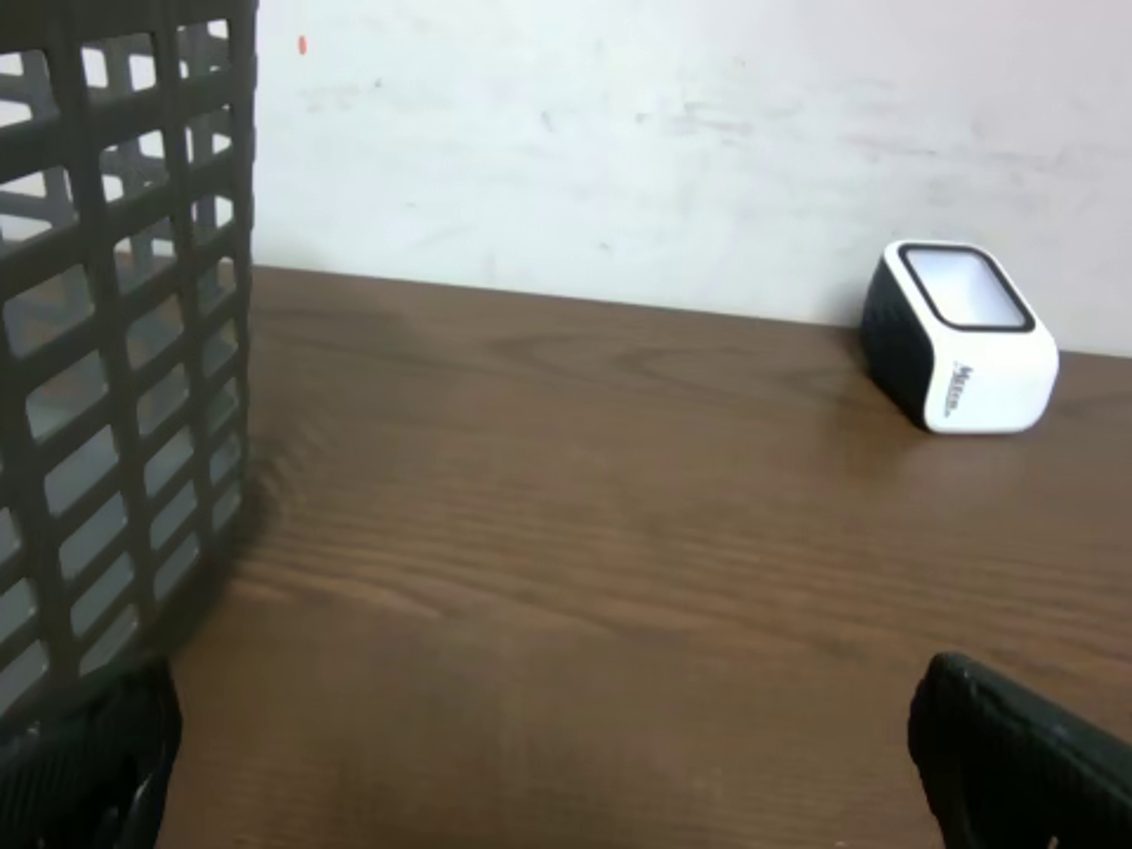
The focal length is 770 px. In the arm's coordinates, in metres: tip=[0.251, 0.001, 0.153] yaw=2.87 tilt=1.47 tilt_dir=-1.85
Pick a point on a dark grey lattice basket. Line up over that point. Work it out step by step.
Dark grey lattice basket: pixel (15, 354)
Going straight down, the gripper lands: below the image
Gap right in the image ≈ -0.109 m
Gap up in the image ≈ 0.080 m
Image right, in the arm's axes = (cos(yaw), sin(yaw)) = (cos(2.87), sin(2.87)) = (-0.963, 0.268)
Image up, in the arm's axes = (-sin(yaw), cos(yaw)) = (-0.268, -0.963)
Move = gap right × image right + gap up × image up = -0.109 × (-0.963, 0.268) + 0.080 × (-0.268, -0.963) = (0.084, -0.106) m
Target = tip + move = (0.251, 0.001) + (0.084, -0.106) = (0.335, -0.105) m
Distance to move = √(0.084² + (-0.106)²) = 0.135 m
Lined up before the move (within 0.02 m)? 0.135 ≥ 0.02, so no
